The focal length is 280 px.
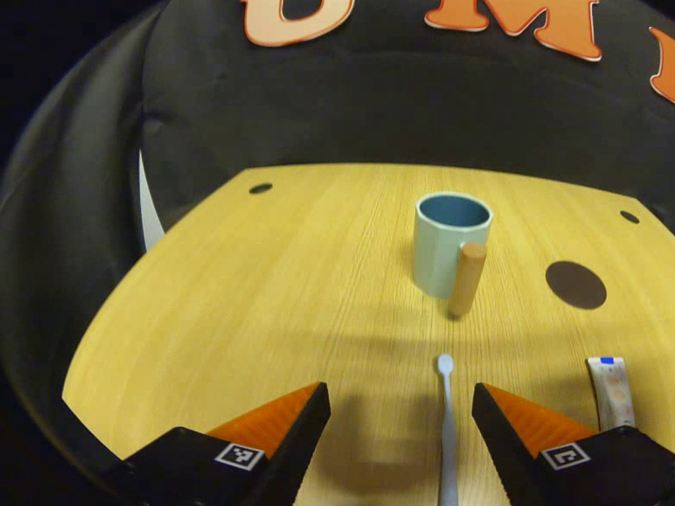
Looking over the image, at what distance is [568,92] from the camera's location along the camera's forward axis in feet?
1.075

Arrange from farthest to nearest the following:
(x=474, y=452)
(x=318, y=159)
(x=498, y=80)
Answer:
(x=318, y=159)
(x=498, y=80)
(x=474, y=452)

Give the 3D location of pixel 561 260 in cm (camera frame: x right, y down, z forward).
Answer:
(25.5, 0.6, 24.3)

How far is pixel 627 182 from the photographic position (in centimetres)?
34.7

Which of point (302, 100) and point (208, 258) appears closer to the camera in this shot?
point (208, 258)

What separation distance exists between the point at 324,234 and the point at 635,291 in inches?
15.69

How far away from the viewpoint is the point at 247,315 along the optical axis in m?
0.250

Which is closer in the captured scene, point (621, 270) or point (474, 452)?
point (474, 452)

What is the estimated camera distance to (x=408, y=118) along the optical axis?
1.595ft

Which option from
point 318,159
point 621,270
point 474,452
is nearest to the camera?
point 474,452

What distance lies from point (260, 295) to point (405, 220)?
20.7cm

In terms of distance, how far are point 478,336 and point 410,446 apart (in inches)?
4.47

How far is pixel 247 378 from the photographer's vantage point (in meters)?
0.193

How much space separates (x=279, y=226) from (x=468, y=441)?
0.348 meters

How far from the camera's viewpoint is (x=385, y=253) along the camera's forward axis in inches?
11.61

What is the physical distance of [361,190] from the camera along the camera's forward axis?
436 millimetres

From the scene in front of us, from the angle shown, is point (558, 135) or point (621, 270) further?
point (558, 135)

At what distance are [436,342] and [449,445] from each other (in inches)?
3.69

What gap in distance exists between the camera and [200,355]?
21.5 cm

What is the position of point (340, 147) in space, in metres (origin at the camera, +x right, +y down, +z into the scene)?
(-0.003, -0.260, 0.566)

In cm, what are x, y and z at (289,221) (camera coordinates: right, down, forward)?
(-6.8, -4.9, 38.1)

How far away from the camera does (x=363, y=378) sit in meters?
0.181

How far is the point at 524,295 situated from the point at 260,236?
12.68 inches
